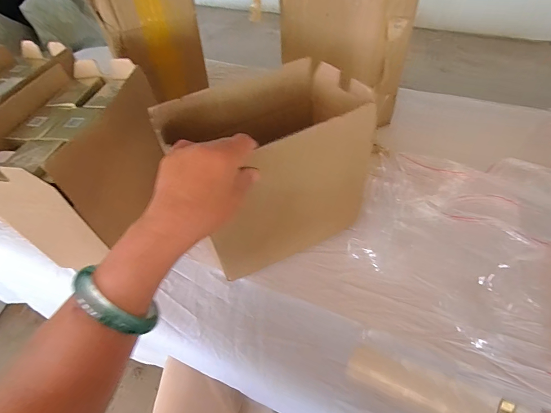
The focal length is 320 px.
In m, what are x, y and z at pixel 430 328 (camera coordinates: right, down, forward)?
(0.189, 0.149, 0.393)

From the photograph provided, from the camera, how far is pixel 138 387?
3.094ft

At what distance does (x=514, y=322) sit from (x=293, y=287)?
28.1cm

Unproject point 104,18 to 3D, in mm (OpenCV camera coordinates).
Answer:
(-326, -359, 615)

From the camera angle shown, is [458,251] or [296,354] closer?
[296,354]

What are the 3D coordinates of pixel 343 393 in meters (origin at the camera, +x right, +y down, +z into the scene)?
(0.080, 0.219, 0.379)

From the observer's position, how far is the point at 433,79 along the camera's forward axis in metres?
2.184

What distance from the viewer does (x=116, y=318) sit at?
0.764ft

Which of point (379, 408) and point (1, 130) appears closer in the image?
point (379, 408)

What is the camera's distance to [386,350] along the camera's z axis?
0.386 m

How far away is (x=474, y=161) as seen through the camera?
0.807 meters

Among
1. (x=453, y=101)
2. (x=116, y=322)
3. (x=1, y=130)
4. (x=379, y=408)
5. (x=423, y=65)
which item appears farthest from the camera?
(x=423, y=65)

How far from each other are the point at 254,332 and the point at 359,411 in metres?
0.150

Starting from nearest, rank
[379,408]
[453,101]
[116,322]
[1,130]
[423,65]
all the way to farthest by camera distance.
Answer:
[116,322]
[379,408]
[1,130]
[453,101]
[423,65]

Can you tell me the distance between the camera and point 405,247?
1.526 feet

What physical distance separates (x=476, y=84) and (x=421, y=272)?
2.148 metres

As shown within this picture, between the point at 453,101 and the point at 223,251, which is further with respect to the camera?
the point at 453,101

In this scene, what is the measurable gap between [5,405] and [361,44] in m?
0.631

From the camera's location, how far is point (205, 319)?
440 mm

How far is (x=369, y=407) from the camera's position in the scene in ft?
1.203

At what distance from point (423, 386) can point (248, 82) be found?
421mm

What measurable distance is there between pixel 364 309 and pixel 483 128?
0.629 metres

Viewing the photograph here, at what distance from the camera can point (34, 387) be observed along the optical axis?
8.68 inches
